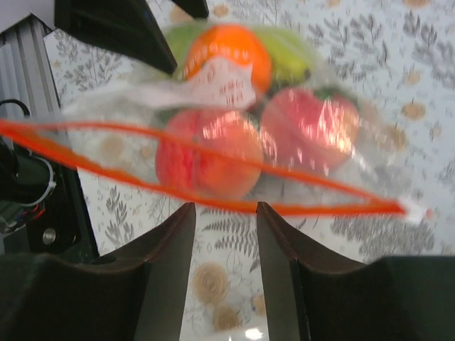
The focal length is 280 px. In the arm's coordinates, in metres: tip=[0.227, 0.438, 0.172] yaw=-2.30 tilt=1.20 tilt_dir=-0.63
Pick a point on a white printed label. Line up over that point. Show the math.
White printed label: pixel (222, 84)
Spot straight below the gripper: (264, 236)
Gap right in the picture ≈ -0.006 m
Gap up in the picture ≈ 0.085 m
Picture right, in the arm's axes = (cos(yaw), sin(yaw)) = (cos(-2.30), sin(-2.30)) = (-0.666, -0.746)
Picture up, in the arm's axes = (-sin(yaw), cos(yaw)) = (0.746, -0.666)
Move = gap right × picture right + gap up × picture up = -0.006 × (-0.666, -0.746) + 0.085 × (0.746, -0.666) = (0.067, -0.052) m
New position = tip + move = (0.227, 0.438) + (0.067, -0.052) = (0.294, 0.386) m
Length of the move = √(0.067² + (-0.052)²) = 0.085 m
Already lined up (within 0.02 m)? 0.085 ≥ 0.02, so no
